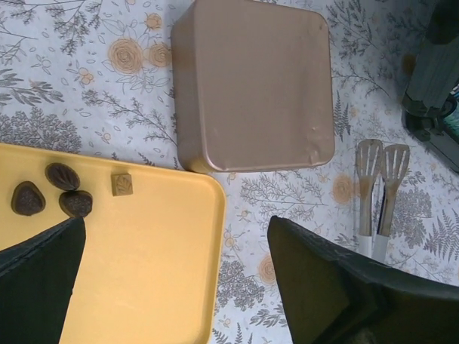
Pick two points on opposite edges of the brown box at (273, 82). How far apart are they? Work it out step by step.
Actual size ≈ 18.9 cm
Opposite edges: (174, 88), (330, 80)
Apparent size = √((330 - 174)² + (88 - 80)²) = 156 px
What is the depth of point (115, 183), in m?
0.341
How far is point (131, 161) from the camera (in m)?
0.365
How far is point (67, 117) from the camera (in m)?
0.337
